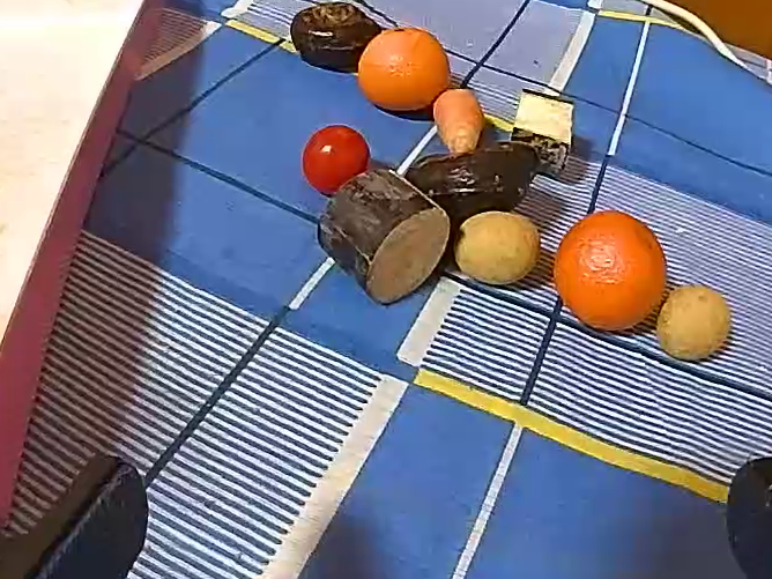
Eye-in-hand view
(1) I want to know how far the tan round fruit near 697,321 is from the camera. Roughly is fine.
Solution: 226 millimetres
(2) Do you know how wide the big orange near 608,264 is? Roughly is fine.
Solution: 38 millimetres
